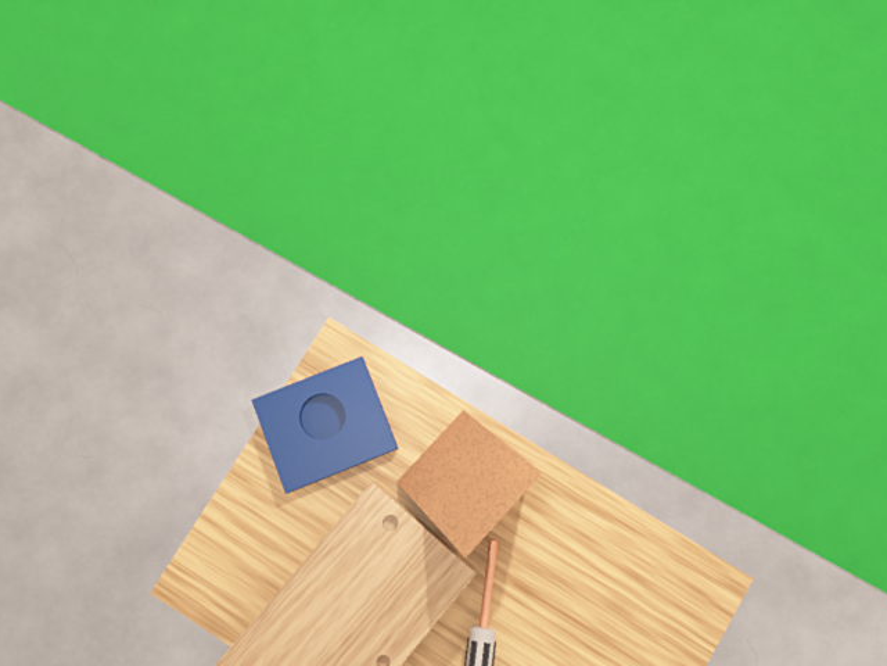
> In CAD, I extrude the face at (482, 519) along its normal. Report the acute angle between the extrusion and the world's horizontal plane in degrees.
~37°.
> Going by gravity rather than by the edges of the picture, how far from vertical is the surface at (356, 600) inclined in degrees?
~90°.
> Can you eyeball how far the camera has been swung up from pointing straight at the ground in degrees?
~9°.
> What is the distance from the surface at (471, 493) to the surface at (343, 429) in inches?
~5in.
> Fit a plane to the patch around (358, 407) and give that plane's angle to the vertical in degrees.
~90°.
